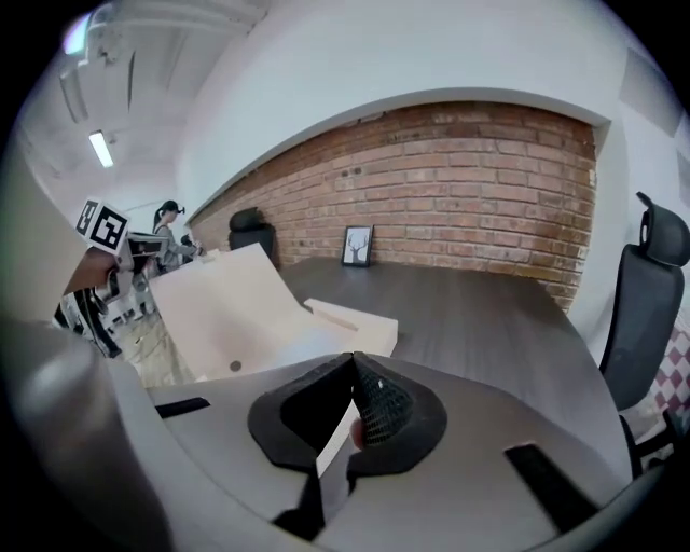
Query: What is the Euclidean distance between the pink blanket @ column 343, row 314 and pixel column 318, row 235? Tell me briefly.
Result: No pink blanket in view, so I can't say.
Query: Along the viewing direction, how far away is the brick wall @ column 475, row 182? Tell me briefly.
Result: The depth is 470mm.
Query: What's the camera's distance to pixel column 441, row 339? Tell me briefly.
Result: 314mm.
